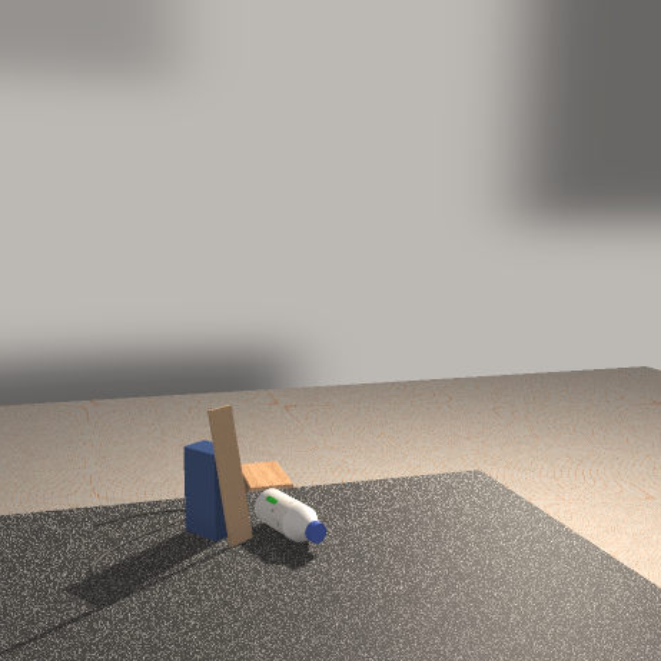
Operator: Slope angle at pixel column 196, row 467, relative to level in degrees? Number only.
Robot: 90
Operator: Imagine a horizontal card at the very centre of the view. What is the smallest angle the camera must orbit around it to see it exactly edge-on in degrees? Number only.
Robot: 9
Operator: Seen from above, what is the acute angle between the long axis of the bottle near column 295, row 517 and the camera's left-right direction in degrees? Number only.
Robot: 53
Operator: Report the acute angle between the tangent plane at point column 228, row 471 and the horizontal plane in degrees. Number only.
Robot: 79
